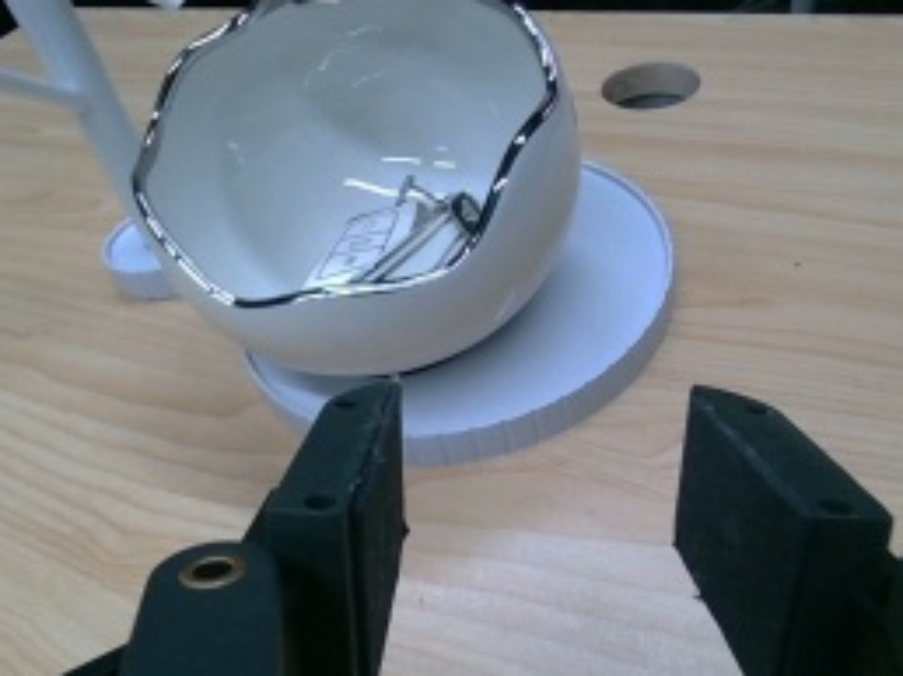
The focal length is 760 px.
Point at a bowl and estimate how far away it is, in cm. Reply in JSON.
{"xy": [355, 173], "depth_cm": 28.6}
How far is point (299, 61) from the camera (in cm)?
26.0
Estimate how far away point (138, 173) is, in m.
0.23
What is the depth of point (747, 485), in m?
0.09
